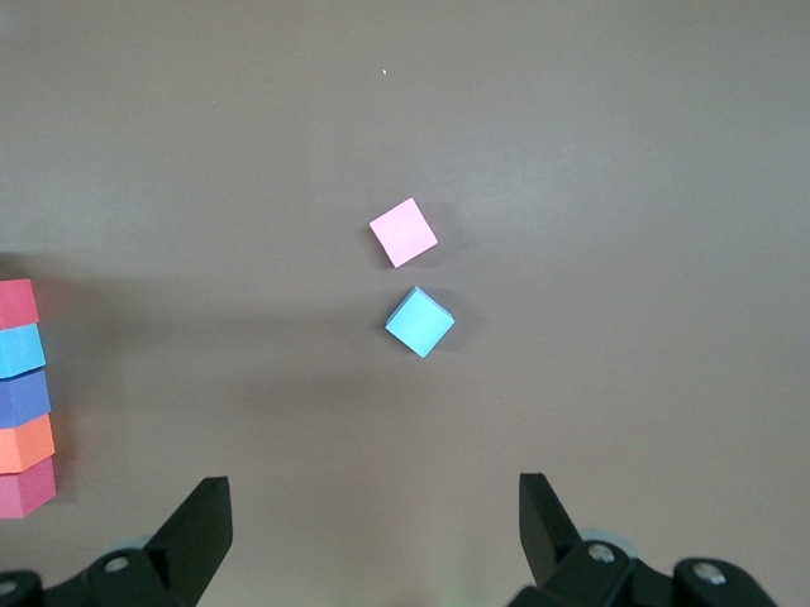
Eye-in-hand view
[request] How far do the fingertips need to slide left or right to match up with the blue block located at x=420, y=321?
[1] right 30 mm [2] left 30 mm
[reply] 1
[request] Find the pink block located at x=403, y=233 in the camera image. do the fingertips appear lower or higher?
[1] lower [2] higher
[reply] 1
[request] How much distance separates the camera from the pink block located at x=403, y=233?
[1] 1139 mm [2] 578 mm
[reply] 2
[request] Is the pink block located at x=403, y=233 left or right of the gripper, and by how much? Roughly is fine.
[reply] right 9 mm
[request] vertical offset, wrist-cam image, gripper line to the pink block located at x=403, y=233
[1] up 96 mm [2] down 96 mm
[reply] 1
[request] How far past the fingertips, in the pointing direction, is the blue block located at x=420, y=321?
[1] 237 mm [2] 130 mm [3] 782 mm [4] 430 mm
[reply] 4
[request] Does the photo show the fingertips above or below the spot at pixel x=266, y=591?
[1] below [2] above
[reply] 2
